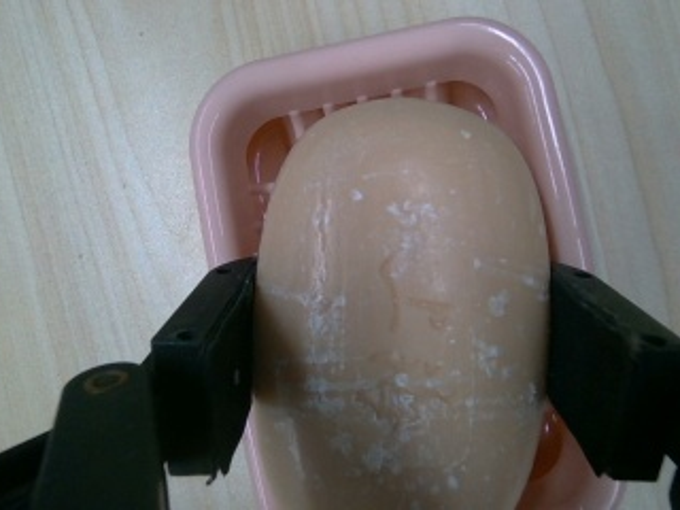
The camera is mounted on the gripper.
If I'm looking through this camera, how far away is the pink soap dish near 368,73 in inches? Just the number.
4.2
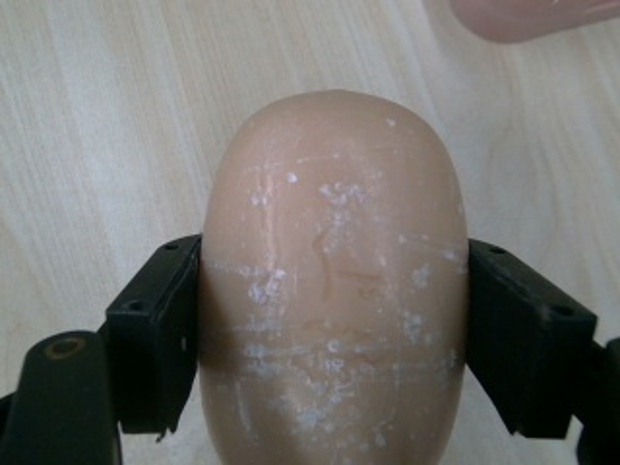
If I'm looking through this camera, how far away is the soap near 336,281 in inches? Just the number.
2.7
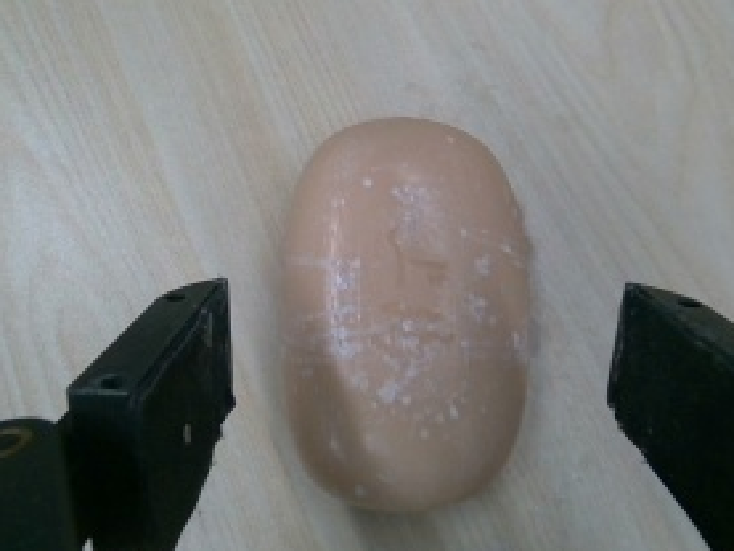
If I'm looking through this camera, how far away is point 340,311 in inches? Just the number.
4.9
